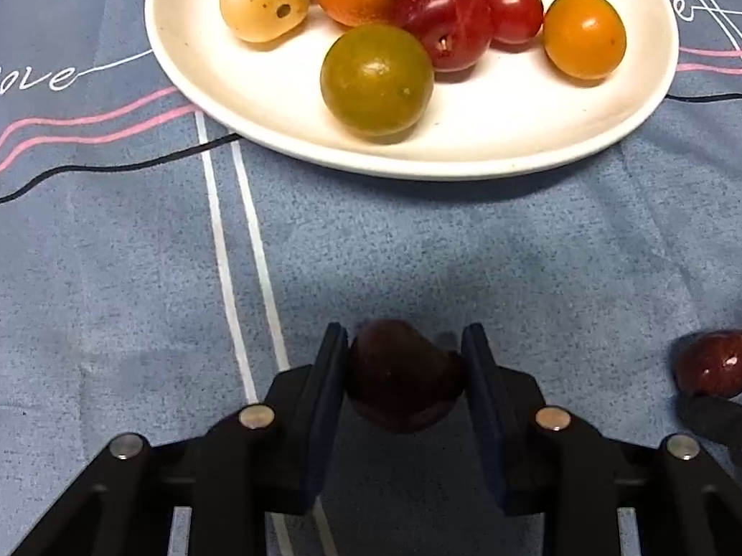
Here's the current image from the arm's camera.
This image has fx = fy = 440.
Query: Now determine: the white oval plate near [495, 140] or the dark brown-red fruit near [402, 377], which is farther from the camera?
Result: The white oval plate.
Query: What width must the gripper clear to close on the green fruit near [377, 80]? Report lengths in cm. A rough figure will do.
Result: 4 centimetres.
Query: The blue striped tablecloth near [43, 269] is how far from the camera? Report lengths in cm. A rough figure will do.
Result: 13 centimetres.
